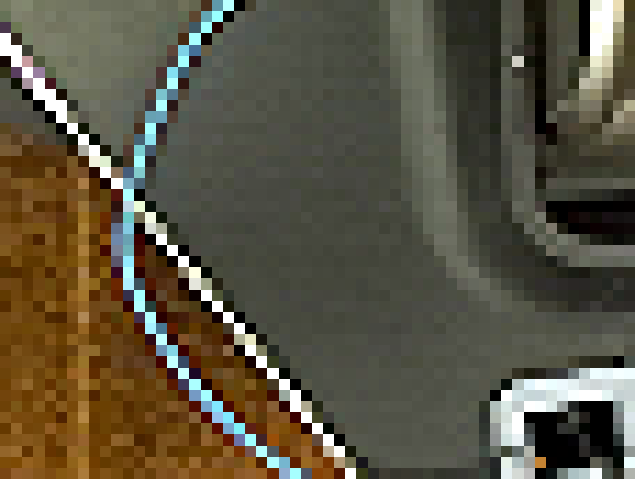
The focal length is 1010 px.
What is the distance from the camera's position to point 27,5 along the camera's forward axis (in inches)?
14.44

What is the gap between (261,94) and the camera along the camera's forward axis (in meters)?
0.375

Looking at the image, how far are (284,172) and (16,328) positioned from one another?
0.394 meters

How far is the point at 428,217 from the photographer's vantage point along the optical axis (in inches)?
15.38

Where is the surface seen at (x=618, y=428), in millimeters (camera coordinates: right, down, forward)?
(125, 78, 418)

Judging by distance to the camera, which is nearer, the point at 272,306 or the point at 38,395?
the point at 272,306

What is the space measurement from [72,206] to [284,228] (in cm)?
35.1

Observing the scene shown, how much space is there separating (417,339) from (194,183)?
107 mm

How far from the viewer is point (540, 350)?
1.355ft

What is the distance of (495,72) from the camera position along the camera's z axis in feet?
1.195

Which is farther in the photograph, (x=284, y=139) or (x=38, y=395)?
(x=38, y=395)

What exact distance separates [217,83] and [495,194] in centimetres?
11.3

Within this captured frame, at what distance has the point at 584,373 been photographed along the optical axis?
41.6 cm

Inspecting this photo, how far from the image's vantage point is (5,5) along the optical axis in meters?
0.366

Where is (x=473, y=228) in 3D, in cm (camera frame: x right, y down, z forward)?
(6.1, -0.5, 39.2)

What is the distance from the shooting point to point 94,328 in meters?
0.725

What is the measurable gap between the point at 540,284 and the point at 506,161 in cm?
6.3

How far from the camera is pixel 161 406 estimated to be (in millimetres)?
747

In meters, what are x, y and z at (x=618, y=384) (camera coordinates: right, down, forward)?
(0.125, 0.060, 0.418)

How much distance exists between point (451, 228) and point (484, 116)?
47 mm
